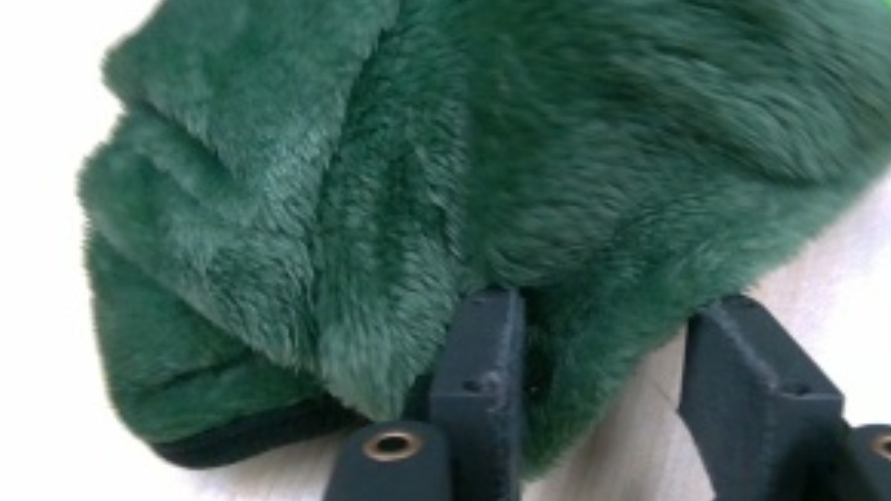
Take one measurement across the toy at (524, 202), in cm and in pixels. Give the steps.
True size ≈ 11.7 cm
Opposite edges: (81, 202), (852, 202)
Apparent size = 852 - 81 = 771 px
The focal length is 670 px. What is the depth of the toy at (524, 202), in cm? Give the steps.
Depth = focal length * true size / apparent size = 670 * 11.7 / 771 = 10.2 cm
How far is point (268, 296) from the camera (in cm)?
11.5
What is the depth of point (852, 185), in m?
0.092
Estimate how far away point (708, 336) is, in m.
0.091
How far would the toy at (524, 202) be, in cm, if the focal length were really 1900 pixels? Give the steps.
Depth = focal length * true size / apparent size = 1900 * 11.7 / 771 = 28.8 cm
